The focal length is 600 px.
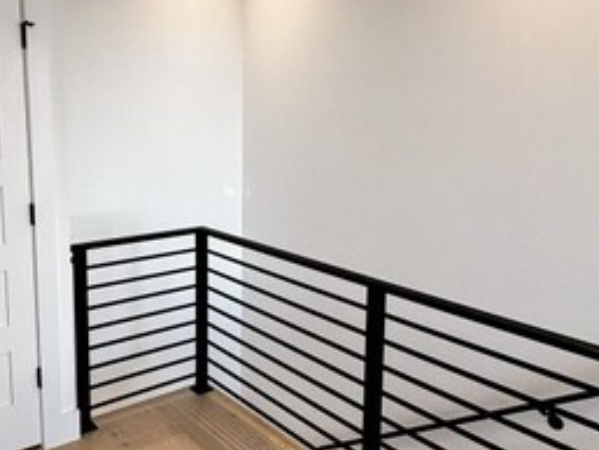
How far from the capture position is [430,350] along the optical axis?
140 inches

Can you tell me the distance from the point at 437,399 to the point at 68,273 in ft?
7.30

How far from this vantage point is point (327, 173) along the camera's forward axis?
3797 millimetres

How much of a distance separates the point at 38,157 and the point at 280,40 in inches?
81.8

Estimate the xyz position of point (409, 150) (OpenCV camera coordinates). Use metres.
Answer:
(0.57, -0.42, 3.35)

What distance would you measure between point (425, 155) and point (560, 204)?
2.38 feet

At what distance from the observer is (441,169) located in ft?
10.6

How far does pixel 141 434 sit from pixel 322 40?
8.06 ft

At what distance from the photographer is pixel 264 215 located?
14.0ft

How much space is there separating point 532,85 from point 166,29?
87.4 inches

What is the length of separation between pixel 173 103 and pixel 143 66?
32 cm

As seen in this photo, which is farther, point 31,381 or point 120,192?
point 120,192

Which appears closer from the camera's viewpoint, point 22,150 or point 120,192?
point 22,150

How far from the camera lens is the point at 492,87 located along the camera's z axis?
2973mm

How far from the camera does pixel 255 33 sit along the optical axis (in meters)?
4.12

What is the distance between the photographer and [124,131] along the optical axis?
12.1ft

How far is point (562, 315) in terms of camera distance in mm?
2895

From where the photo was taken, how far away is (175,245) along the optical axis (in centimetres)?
401

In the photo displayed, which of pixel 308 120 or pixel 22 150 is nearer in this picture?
pixel 22 150

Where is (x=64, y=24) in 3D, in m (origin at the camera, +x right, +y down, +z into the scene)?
(-1.38, -1.17, 3.29)

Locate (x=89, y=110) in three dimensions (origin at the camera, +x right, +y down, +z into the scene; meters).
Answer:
(-1.29, -0.70, 3.49)
